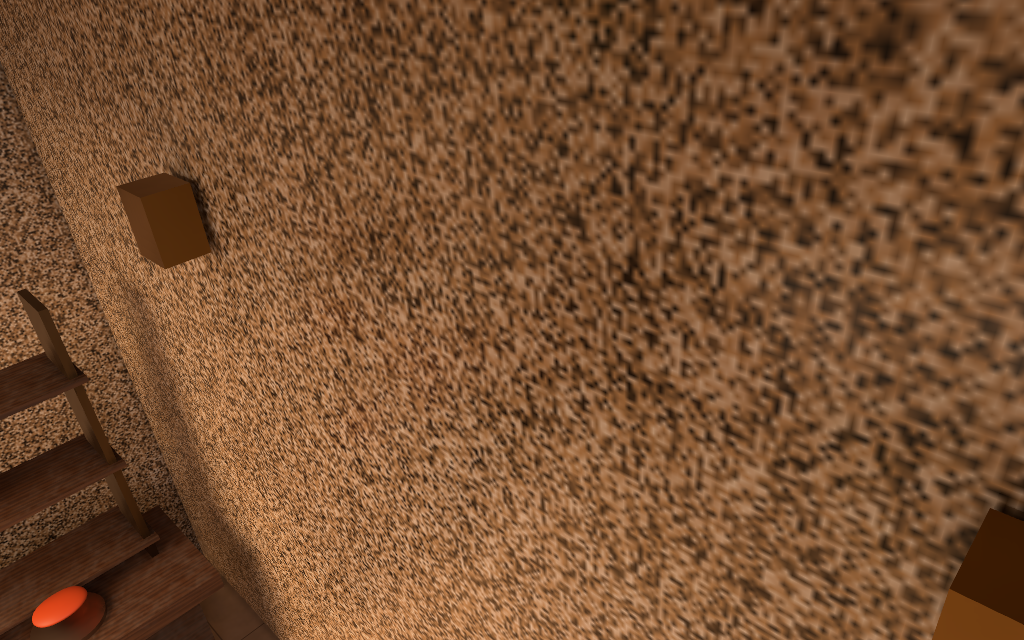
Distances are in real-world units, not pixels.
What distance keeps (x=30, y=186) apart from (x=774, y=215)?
319.9 centimetres

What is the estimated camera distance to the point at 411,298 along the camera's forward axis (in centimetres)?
137.7

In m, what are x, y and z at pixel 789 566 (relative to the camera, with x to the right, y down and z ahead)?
(0.380, 0.338, 0.978)

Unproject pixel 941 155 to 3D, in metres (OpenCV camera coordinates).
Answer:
(0.387, -0.148, 0.643)

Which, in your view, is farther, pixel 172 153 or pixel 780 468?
pixel 172 153

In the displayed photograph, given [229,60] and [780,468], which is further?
[229,60]

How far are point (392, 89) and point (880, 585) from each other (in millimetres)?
993

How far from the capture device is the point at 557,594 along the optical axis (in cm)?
145.5

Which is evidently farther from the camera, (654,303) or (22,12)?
(22,12)

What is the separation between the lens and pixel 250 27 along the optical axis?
137.9 cm

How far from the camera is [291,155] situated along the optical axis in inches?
58.03

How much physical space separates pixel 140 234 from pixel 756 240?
5.567 ft

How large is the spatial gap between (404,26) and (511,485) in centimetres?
85.0

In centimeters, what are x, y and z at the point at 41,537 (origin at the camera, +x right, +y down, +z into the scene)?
(-226.4, 104.7, 343.5)

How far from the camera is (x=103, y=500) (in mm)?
3604

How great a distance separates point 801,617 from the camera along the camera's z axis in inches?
39.44

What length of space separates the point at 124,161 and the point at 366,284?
4.115 feet

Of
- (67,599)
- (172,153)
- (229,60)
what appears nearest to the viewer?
(229,60)

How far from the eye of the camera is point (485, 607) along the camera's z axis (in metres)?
1.725

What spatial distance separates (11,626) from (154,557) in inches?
20.52

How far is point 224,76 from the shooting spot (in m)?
1.536

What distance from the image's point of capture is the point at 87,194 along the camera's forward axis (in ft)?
8.819

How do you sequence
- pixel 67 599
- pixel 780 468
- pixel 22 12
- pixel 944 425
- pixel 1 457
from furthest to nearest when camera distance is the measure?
1. pixel 1 457
2. pixel 67 599
3. pixel 22 12
4. pixel 780 468
5. pixel 944 425
